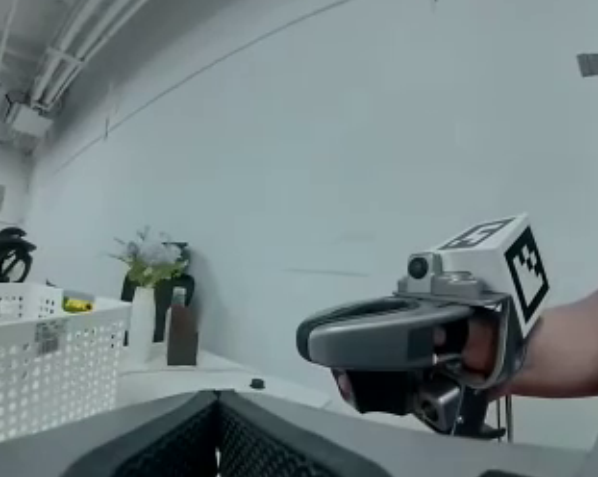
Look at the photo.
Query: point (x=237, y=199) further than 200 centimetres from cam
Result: No.
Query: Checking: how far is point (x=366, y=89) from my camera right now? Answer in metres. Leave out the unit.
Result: 0.999
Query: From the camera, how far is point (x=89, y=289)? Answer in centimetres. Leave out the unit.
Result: 194.8
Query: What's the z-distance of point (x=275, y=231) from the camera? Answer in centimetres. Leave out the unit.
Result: 111.5
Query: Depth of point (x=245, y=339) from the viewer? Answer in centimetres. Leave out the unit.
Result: 111.8
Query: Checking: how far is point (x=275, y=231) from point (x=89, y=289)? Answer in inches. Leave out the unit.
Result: 73.5
